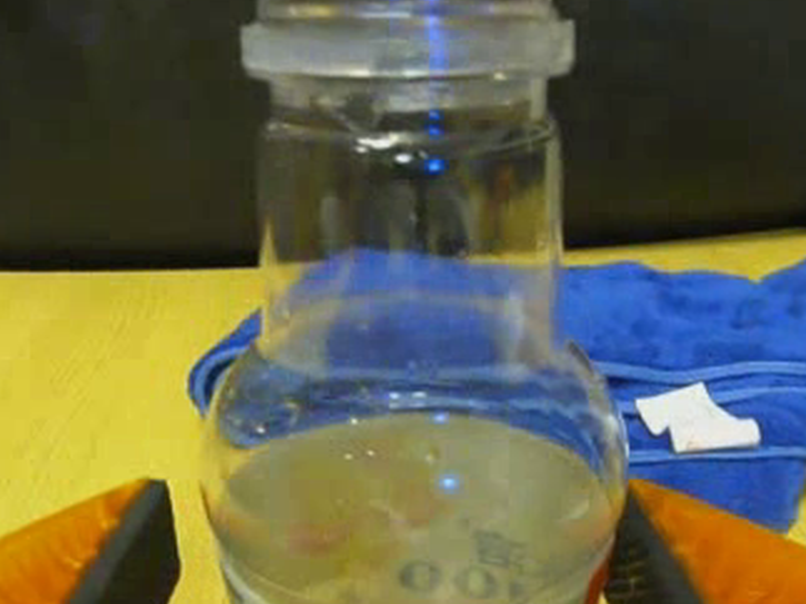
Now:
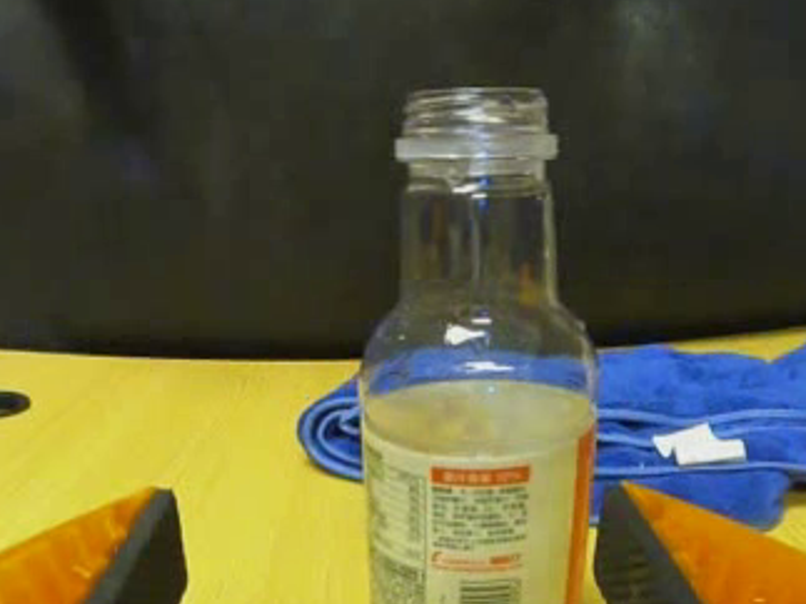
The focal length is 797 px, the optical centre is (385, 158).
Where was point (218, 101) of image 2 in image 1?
out of view
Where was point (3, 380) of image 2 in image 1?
out of view
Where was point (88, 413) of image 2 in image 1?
out of view
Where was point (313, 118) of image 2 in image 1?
out of view
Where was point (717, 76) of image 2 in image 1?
out of view
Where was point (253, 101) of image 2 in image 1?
out of view
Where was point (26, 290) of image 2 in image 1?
out of view
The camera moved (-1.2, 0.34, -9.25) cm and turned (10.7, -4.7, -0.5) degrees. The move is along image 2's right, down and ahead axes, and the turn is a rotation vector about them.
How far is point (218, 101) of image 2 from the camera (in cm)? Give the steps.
Same point in image 1: out of view, so can't triangulate
Depth ≈ 52.8 cm
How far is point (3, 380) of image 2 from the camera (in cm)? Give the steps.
Same point in image 1: out of view, so can't triangulate
Depth ≈ 50.1 cm
